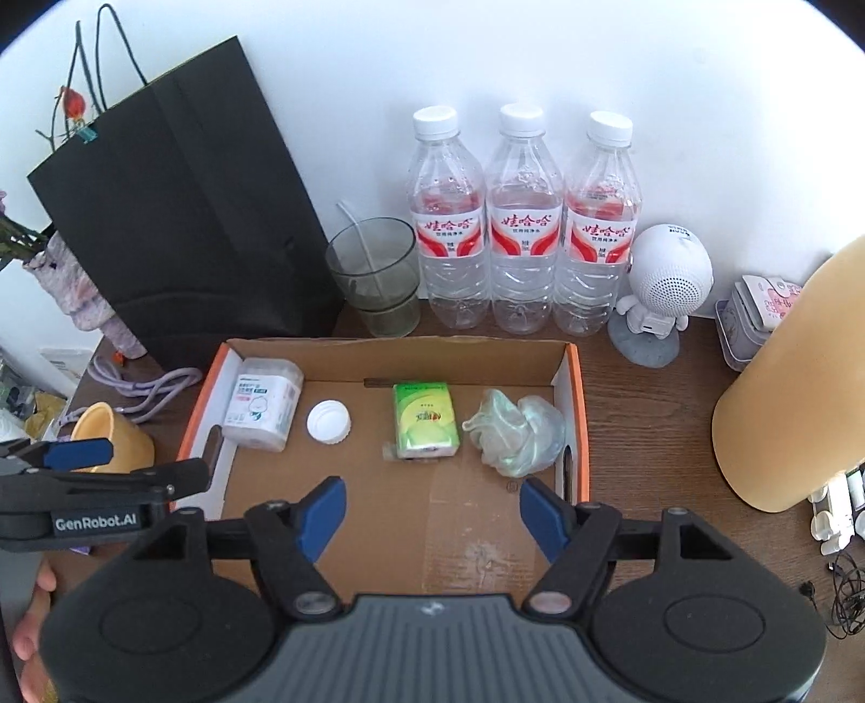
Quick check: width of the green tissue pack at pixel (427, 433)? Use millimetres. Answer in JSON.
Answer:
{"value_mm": 51}
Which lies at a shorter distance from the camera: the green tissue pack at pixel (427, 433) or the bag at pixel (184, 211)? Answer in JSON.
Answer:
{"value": "bag"}
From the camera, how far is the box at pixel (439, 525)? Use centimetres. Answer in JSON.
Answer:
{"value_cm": 32.0}
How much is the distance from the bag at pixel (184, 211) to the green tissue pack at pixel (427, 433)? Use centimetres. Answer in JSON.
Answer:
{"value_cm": 26.7}
